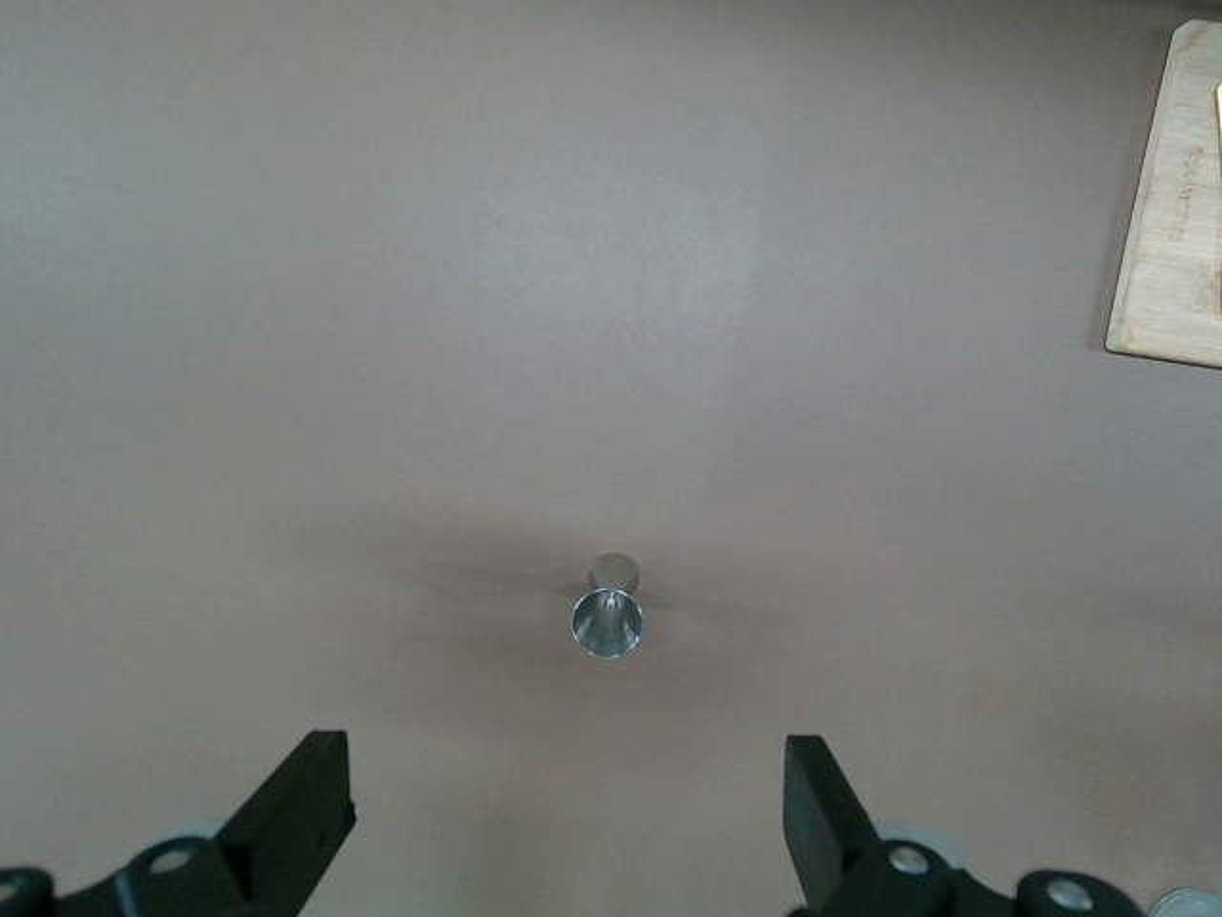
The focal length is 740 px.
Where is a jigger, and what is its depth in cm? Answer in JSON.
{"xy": [608, 616], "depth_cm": 52.0}
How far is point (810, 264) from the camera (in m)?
0.56
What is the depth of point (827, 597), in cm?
60.4
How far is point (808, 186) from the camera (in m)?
0.56
